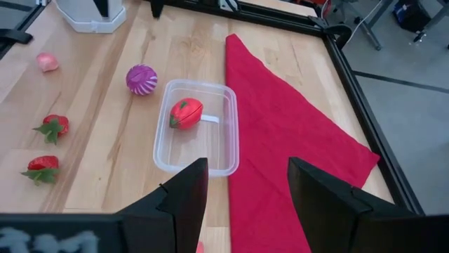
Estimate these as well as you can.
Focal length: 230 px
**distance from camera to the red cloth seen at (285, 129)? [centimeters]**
around 45.0 cm

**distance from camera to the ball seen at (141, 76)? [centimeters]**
around 39.1 cm

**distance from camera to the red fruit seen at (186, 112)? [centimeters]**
around 36.4 cm

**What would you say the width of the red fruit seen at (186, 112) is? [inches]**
around 1.9 in

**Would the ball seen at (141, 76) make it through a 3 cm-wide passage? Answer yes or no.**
no

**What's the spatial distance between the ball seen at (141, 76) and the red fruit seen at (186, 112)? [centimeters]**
around 10.8 cm

